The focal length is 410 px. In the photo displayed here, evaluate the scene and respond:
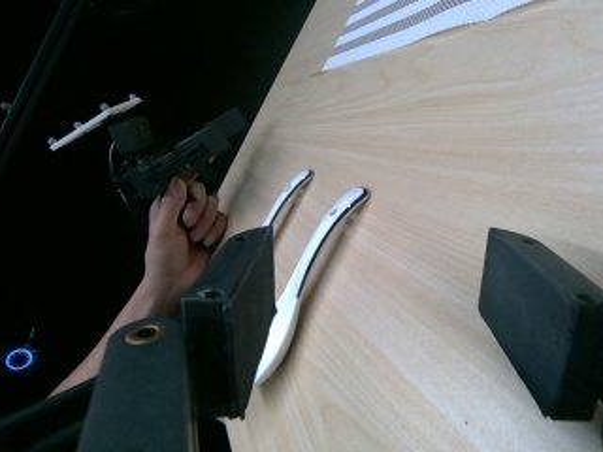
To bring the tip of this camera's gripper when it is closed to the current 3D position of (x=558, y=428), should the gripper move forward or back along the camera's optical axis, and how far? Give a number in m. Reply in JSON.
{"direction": "back", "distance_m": 0.022}

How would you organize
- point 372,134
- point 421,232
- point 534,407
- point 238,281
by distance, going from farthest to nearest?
1. point 372,134
2. point 421,232
3. point 534,407
4. point 238,281

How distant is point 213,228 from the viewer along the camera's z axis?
0.447 meters

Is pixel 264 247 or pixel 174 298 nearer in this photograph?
pixel 264 247

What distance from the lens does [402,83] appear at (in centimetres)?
24.0

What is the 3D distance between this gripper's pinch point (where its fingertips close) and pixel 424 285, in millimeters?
55

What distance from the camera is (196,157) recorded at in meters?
0.371

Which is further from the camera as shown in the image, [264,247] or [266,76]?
[266,76]

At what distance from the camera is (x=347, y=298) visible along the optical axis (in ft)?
0.647

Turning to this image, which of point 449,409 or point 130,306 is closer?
point 449,409

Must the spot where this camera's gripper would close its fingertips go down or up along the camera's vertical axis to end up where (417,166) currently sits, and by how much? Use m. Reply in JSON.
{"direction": "up", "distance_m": 0.035}

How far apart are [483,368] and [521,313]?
0.049 m

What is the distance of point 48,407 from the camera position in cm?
6.5

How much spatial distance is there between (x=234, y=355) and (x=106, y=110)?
1.274ft

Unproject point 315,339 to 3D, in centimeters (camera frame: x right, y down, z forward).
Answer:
(0.7, 5.7, 20.6)

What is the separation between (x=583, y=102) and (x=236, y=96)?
1075mm

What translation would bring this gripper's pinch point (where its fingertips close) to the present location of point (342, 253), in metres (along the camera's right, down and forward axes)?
(0.003, 0.008, 0.108)

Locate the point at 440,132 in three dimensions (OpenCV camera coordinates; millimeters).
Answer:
(65, -44, 187)

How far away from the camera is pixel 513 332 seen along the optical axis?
8.2 cm

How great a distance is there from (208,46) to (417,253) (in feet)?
3.462

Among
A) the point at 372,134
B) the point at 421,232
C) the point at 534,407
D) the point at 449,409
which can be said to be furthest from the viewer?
the point at 372,134

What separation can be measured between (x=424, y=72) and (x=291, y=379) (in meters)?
0.180

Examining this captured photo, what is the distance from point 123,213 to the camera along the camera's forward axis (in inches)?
42.90

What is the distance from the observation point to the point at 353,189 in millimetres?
228

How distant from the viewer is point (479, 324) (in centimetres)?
12.6

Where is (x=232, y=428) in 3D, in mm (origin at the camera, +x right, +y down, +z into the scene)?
(-40, 120, 246)

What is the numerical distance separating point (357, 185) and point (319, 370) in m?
0.104
